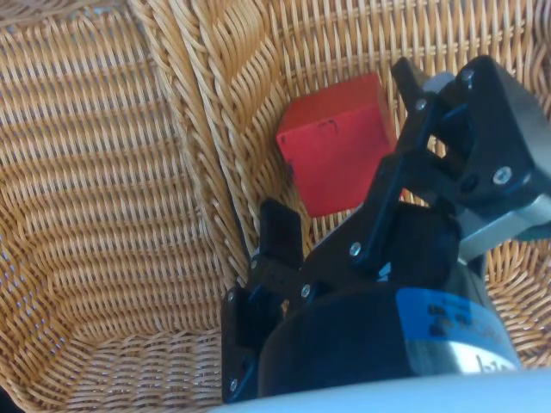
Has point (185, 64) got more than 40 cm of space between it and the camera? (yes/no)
No
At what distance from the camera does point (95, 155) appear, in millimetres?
Depth: 330 mm.
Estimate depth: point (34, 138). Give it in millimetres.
The depth is 330 mm.
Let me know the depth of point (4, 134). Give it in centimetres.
32.9 cm from the camera.
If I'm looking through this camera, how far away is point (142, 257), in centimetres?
The camera is 37.2 cm from point (142, 257).
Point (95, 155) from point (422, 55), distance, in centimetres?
The distance is about 20.2 cm.
